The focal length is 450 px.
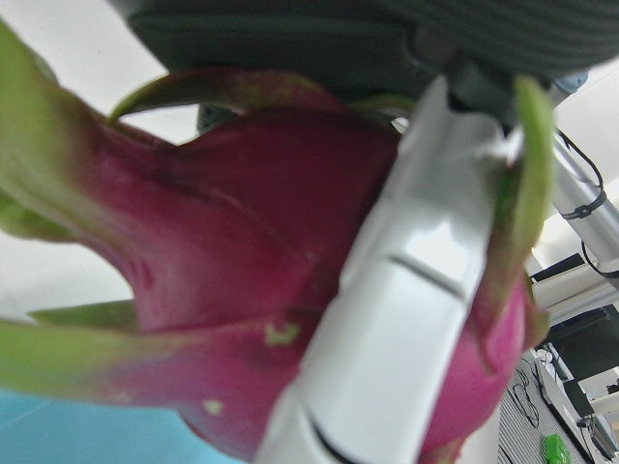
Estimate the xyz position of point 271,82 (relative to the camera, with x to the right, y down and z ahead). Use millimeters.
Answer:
(-9, -32, 96)

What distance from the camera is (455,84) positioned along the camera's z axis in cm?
7.8

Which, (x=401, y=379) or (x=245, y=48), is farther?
(x=245, y=48)

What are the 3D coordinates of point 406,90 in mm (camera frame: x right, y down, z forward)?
(21, -30, 96)

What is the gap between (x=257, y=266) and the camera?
0.275 feet

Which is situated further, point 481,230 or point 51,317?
point 51,317

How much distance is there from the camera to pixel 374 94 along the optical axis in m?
0.099

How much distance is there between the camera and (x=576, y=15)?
0.203ft

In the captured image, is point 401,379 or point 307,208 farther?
point 307,208

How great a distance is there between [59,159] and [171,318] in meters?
0.037

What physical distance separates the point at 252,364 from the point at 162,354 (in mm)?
19

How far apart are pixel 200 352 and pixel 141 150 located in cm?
4.2

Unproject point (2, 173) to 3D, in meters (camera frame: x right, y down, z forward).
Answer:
(-0.057, -0.010, 0.082)

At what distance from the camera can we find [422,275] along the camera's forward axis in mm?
70

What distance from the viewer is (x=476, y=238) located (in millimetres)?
75

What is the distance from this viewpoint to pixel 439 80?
3.31 inches

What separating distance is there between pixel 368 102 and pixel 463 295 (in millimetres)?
49

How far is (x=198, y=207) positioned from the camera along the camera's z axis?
0.088 metres

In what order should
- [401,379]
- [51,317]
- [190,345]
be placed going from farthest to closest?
[51,317] → [190,345] → [401,379]

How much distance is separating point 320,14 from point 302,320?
0.184 ft

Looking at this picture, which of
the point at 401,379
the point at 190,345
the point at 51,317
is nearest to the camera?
the point at 401,379

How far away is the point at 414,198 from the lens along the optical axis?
7.6 cm
